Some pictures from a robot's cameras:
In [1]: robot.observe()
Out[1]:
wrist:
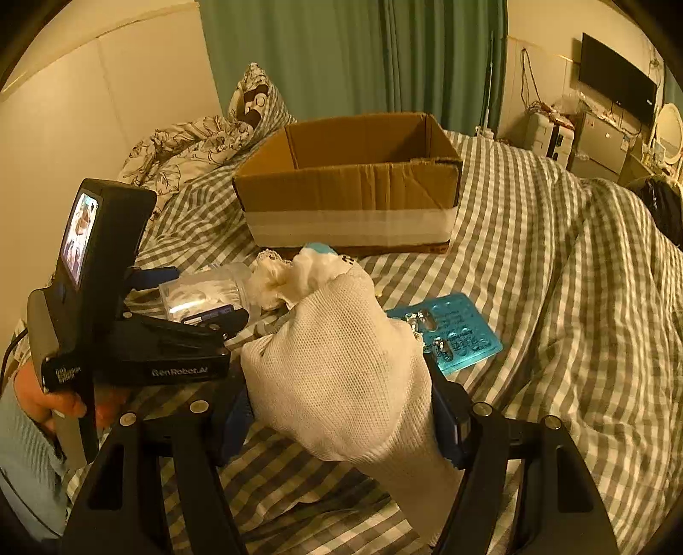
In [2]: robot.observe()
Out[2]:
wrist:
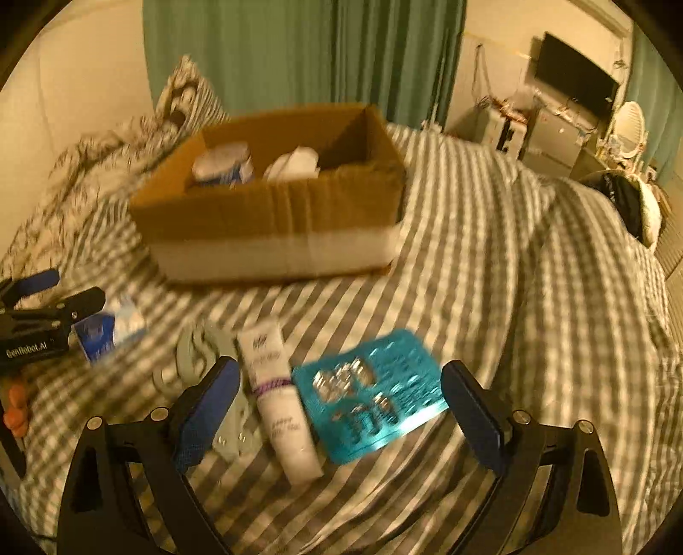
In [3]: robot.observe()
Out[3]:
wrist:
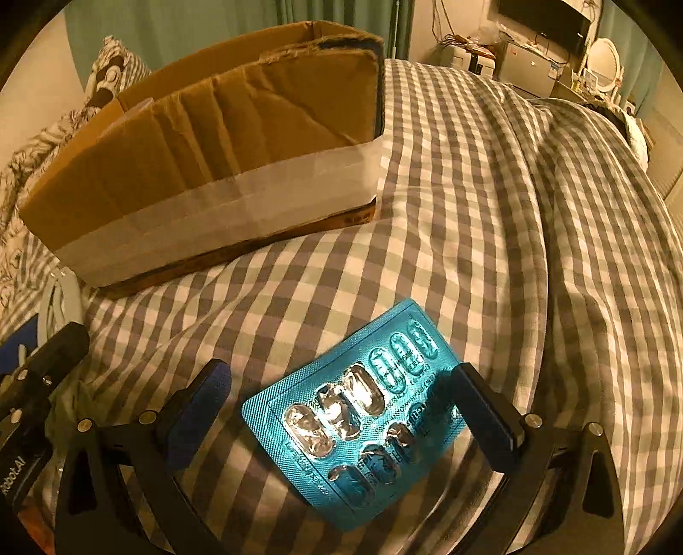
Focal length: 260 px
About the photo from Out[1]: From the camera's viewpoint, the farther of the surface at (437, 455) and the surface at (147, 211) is the surface at (147, 211).
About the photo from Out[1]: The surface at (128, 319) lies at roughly 11.3 centimetres from the camera.
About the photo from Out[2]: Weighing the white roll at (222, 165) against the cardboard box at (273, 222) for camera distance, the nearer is the cardboard box.
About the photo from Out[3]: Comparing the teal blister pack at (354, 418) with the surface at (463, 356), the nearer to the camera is the teal blister pack at (354, 418).
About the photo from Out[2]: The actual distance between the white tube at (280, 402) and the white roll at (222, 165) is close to 21.5 centimetres.
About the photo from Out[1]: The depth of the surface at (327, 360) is 9.0 centimetres.
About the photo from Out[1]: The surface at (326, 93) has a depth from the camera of 106.7 centimetres.
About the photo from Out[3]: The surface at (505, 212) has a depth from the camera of 16.1 centimetres.
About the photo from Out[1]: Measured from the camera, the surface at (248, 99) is 44.3 centimetres away.
